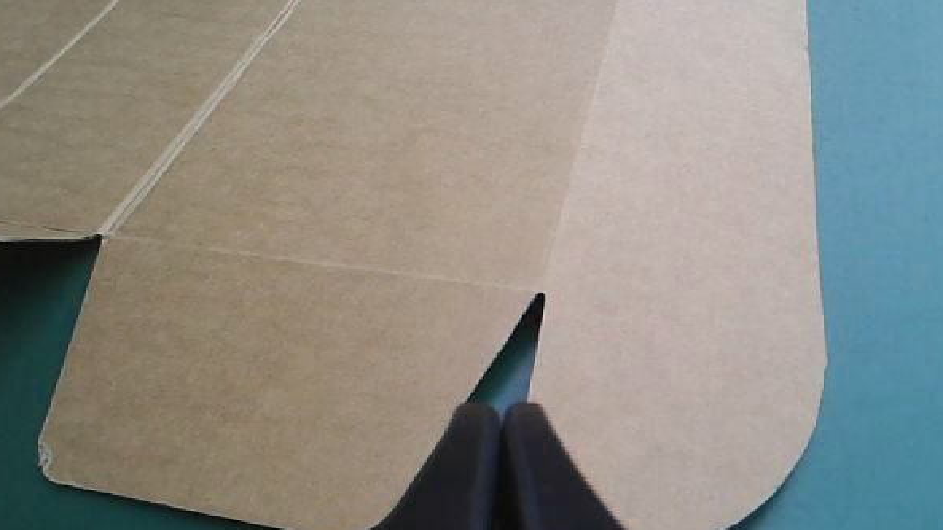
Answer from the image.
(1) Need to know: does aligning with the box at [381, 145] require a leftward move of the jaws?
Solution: Yes.
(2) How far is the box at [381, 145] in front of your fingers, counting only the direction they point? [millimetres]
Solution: 249 mm.
